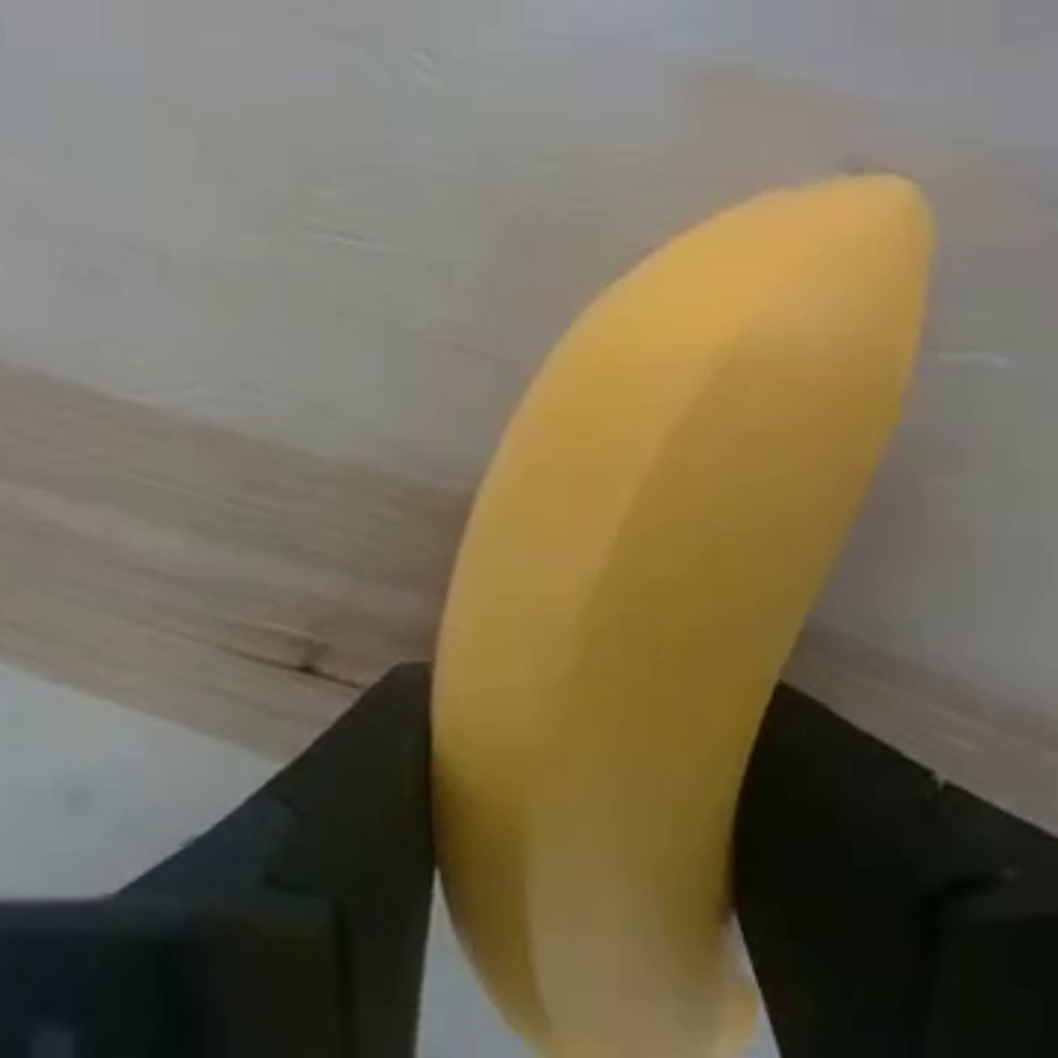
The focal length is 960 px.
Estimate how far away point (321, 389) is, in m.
0.10
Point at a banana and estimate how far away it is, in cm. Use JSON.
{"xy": [706, 412], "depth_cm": 7.5}
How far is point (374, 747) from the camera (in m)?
0.08
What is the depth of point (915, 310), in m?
0.08
